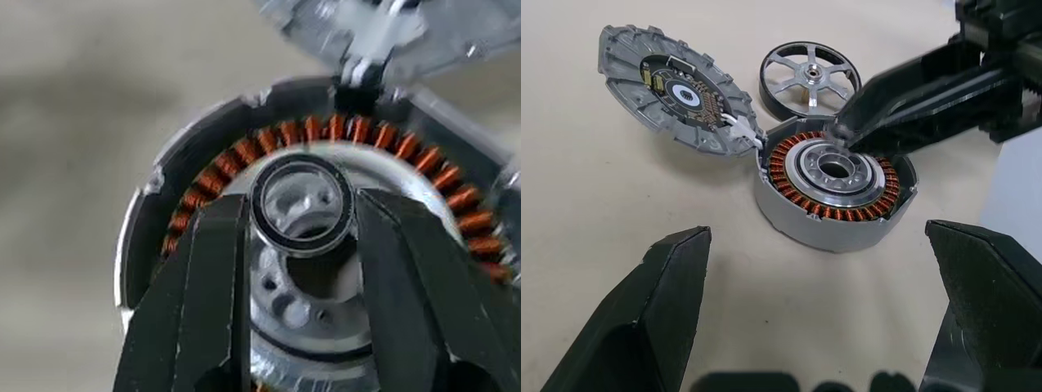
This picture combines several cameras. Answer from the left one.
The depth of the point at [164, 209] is 0.135 m.
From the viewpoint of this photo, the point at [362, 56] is 0.132 m away.
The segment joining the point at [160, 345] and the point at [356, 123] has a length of 0.084 m.
